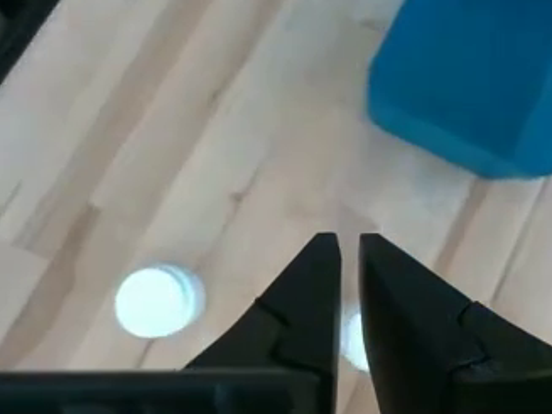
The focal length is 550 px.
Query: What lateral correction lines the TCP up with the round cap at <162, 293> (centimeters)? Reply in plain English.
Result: Measured left/right from the fingertips, the round cap at <162, 293> sits 8.7 cm left.
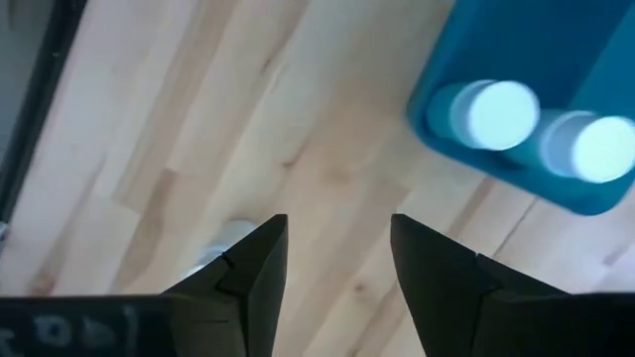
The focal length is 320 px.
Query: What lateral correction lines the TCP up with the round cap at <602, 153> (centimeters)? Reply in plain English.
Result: Measured left/right from the fingertips, the round cap at <602, 153> sits 14.1 cm right.
